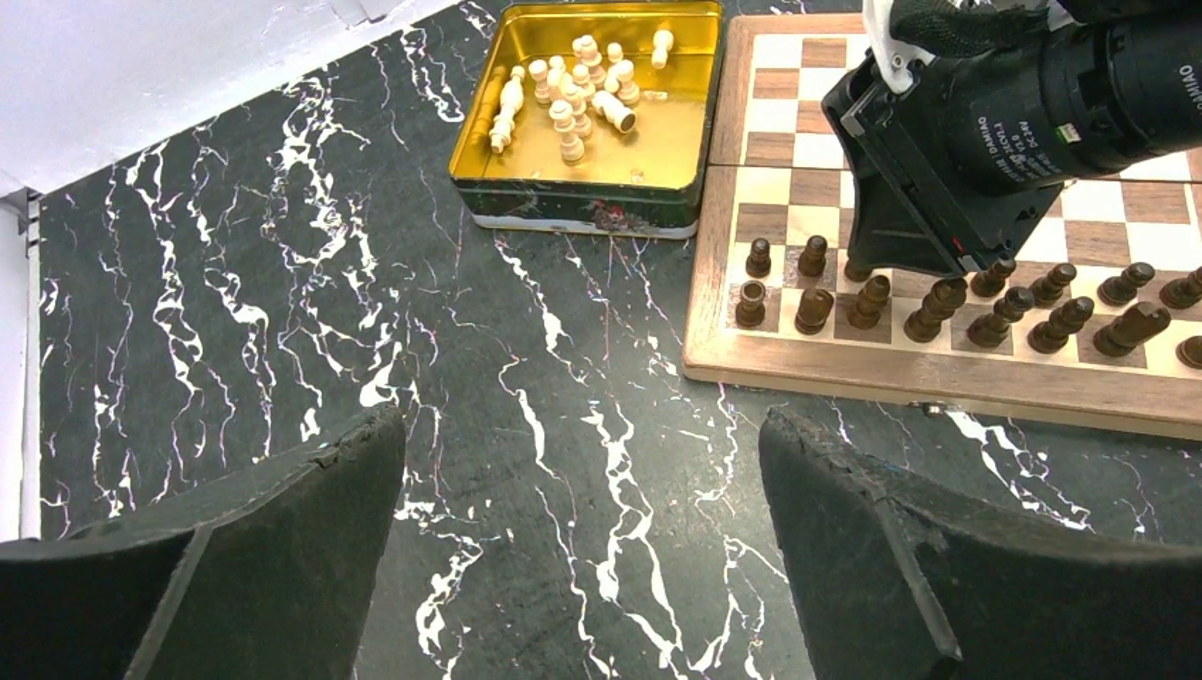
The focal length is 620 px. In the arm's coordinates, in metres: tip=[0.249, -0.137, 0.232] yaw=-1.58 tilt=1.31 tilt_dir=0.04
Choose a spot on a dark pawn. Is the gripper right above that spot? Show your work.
Dark pawn: pixel (1066, 322)
Where the gripper would land: (650, 537)
Offset right in the image: about 0.214 m
Offset up in the image: about 0.090 m
Image right, in the arm's axes = (cos(yaw), sin(yaw)) = (cos(-1.58), sin(-1.58)) = (-0.009, -1.000)
Image up, in the arm's axes = (-sin(yaw), cos(yaw)) = (1.000, -0.009)
Move = offset right * image right + offset up * image up = 0.214 * (-0.009, -1.000) + 0.090 * (1.000, -0.009) = (0.088, -0.215) m
New position = tip + move = (0.249, -0.137) + (0.088, -0.215) = (0.337, -0.352) m
Distance to move = sqrt(0.088^2 + (-0.215)^2) = 0.232 m
Lined up (within 0.02 m)? 0.232 >= 0.02, so no
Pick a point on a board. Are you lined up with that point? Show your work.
Board: pixel (1120, 220)
Where the gripper would land: (650, 537)
Offset right in the image: about 0.276 m
Offset up in the image: about 0.163 m
Image right, in the arm's axes = (cos(yaw), sin(yaw)) = (cos(-1.58), sin(-1.58)) = (-0.009, -1.000)
Image up, in the arm's axes = (-sin(yaw), cos(yaw)) = (1.000, -0.009)
Move = offset right * image right + offset up * image up = 0.276 * (-0.009, -1.000) + 0.163 * (1.000, -0.009) = (0.161, -0.277) m
New position = tip + move = (0.249, -0.137) + (0.161, -0.277) = (0.410, -0.414) m
Distance to move = sqrt(0.161^2 + (-0.277)^2) = 0.320 m
Lined up (within 0.02 m)? 0.320 >= 0.02, so no
